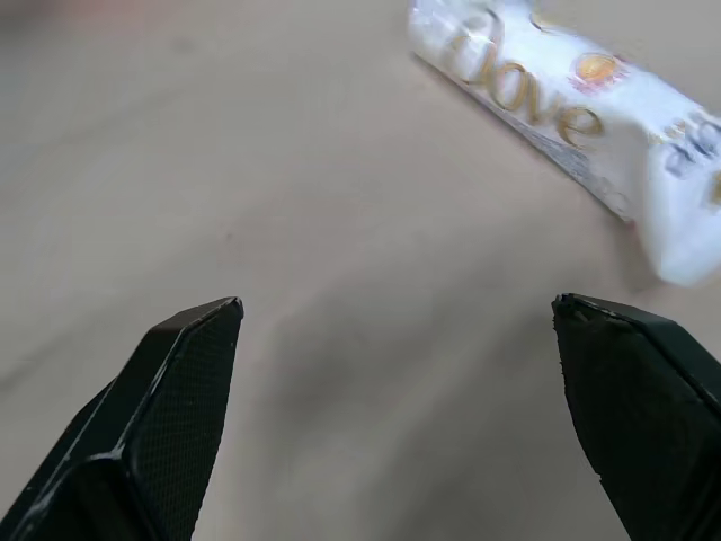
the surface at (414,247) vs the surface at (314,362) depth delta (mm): 22
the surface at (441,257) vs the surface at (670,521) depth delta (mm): 76
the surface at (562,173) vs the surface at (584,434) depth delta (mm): 74
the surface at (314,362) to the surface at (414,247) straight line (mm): 49
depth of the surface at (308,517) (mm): 95
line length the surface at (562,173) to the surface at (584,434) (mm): 104
